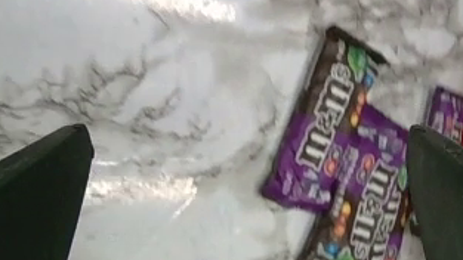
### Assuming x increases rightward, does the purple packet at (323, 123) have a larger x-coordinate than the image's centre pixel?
Yes.

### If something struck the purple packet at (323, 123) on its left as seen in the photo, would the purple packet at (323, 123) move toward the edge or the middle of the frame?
The edge.

